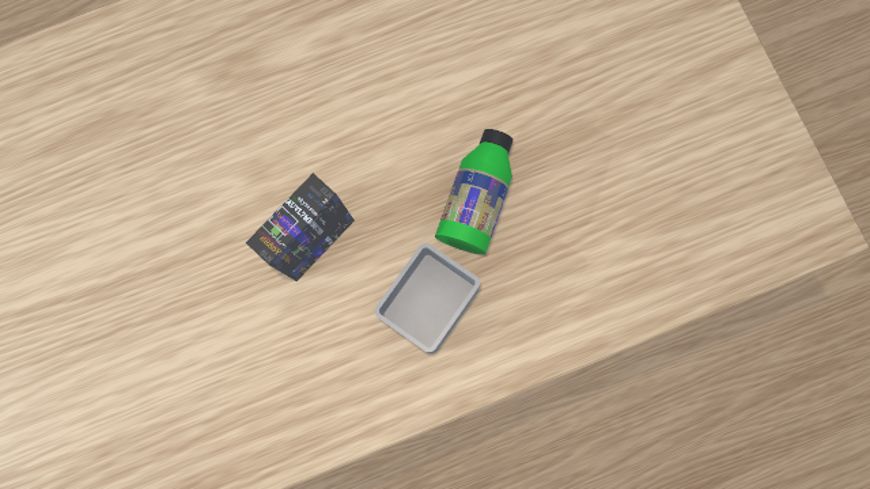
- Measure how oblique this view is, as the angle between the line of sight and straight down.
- 11 deg
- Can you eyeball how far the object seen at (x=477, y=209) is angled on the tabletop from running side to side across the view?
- 71 deg
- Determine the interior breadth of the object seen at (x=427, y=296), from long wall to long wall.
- 5.7 centimetres
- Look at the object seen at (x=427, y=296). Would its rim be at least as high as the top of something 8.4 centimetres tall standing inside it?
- No
